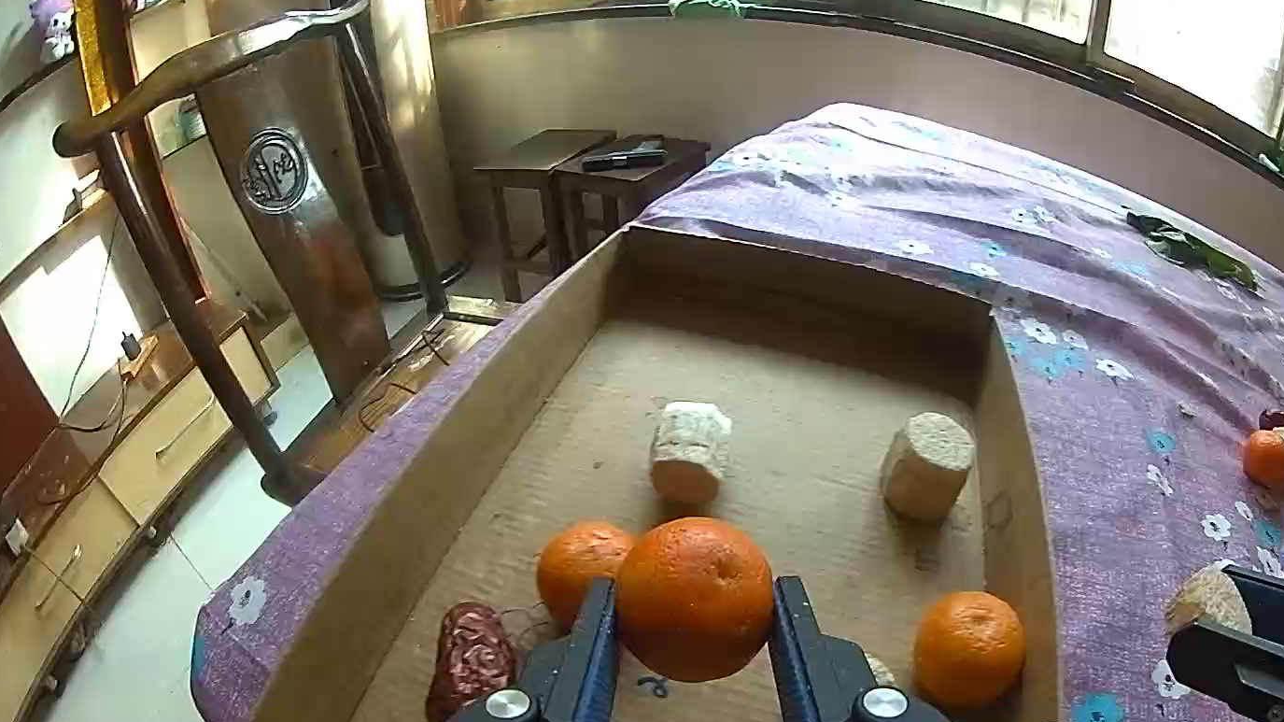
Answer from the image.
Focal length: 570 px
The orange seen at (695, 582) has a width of 30 millimetres.
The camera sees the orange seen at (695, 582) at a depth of 105 millimetres.
